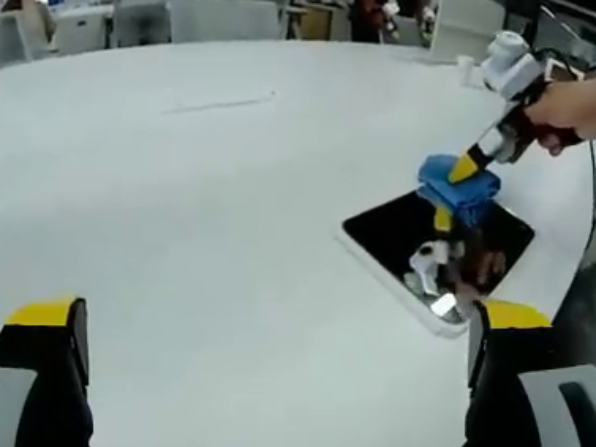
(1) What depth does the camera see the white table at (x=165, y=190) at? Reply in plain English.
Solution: It's 14.4 inches away.
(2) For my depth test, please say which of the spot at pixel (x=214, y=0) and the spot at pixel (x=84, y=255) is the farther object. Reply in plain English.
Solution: The spot at pixel (x=214, y=0) is more distant.
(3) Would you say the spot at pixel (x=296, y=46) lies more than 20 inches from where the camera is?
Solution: Yes.
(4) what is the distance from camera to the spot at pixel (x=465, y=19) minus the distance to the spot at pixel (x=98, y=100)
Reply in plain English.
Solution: 25.9 inches.
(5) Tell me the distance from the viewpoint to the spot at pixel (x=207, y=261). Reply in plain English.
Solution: 11.6 inches.
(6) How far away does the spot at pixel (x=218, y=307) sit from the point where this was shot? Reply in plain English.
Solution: The camera is 10.2 inches from the spot at pixel (x=218, y=307).
